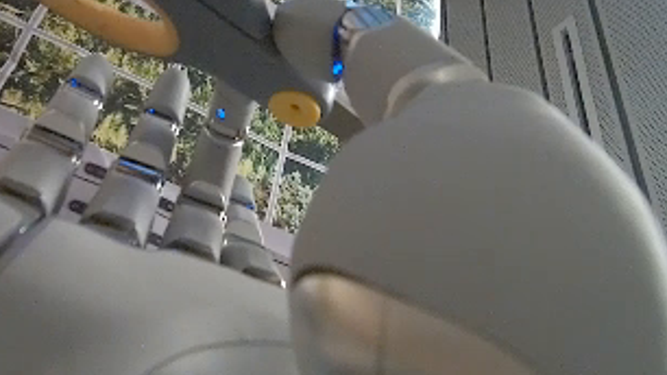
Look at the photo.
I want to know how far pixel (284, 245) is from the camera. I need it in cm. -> 70.6cm
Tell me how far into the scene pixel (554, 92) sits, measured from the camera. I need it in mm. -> 1715mm
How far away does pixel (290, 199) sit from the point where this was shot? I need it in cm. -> 73.5cm
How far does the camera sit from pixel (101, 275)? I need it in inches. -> 2.5in
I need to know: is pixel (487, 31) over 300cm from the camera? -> no
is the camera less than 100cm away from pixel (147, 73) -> yes
